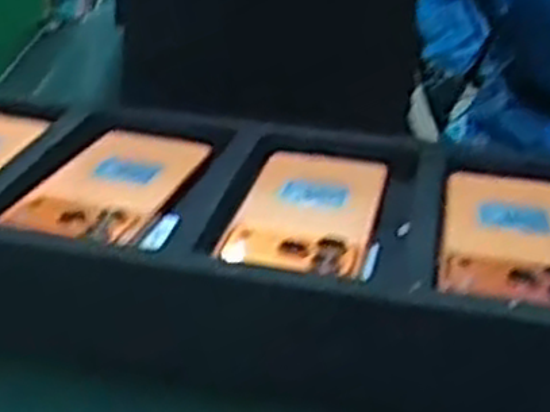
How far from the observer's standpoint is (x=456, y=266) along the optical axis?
20.89 inches

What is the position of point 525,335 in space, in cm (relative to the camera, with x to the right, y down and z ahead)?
(10.5, 5.6, 44.4)

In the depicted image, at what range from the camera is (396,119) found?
80.9 cm

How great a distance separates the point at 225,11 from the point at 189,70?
2.13 inches

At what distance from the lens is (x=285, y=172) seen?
2.062ft

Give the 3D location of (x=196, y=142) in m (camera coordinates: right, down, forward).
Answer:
(-0.051, -0.041, 0.656)

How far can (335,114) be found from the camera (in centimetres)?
79.8

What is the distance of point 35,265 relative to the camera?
474mm

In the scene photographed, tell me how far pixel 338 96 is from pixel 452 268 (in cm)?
29.0

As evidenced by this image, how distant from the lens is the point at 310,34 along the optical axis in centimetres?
77.0

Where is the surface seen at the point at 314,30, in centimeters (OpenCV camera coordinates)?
(2.8, -13.0, 76.9)

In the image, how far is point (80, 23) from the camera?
3.673ft

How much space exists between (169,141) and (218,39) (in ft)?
0.46

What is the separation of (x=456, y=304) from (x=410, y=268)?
0.05 m

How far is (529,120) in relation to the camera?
946 millimetres

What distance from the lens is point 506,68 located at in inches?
41.88

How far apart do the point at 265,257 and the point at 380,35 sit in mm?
304
